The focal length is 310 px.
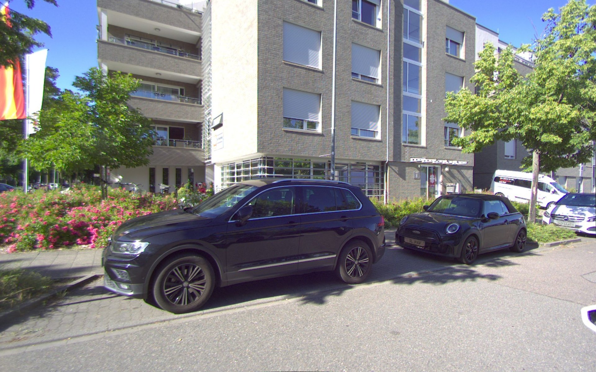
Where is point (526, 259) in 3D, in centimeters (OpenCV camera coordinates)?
(514, 156, 696)

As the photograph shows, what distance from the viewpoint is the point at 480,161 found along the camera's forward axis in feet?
90.0

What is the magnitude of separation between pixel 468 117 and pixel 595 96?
11.9 ft

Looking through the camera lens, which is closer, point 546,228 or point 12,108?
point 12,108

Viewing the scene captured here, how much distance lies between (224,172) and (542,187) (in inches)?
886

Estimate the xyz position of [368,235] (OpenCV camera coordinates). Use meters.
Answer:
(1.14, 0.76, 5.10)

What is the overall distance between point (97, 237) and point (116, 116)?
4.95 meters

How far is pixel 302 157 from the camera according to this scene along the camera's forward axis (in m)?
14.6

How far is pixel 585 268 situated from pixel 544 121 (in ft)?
18.6

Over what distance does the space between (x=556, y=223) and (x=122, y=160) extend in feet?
46.5

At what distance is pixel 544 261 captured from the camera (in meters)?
6.69

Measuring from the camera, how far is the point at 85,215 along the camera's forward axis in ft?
25.1

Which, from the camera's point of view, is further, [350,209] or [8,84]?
[8,84]

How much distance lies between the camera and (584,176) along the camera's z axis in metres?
37.1

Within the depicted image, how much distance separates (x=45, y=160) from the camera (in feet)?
30.9

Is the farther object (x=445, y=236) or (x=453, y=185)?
(x=453, y=185)

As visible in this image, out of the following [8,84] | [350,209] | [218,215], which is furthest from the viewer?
[8,84]

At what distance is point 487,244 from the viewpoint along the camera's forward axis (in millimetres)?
7152

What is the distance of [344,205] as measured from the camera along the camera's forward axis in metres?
5.01

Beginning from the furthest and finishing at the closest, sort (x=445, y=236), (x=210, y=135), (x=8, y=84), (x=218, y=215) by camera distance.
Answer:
(x=210, y=135)
(x=8, y=84)
(x=445, y=236)
(x=218, y=215)

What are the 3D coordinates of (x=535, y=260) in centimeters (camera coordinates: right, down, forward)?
(530, 157, 689)

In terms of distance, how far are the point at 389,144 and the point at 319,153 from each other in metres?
4.72

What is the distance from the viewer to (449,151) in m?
19.8
